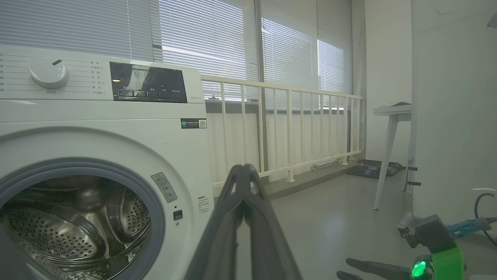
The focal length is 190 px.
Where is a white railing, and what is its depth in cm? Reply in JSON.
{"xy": [342, 137], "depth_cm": 206.6}
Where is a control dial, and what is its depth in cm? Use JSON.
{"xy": [49, 72], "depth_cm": 32.1}
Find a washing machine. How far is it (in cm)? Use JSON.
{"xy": [107, 202], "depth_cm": 60.3}
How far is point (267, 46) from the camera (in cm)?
161.9
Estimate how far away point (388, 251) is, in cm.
90.0
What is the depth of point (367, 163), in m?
2.082
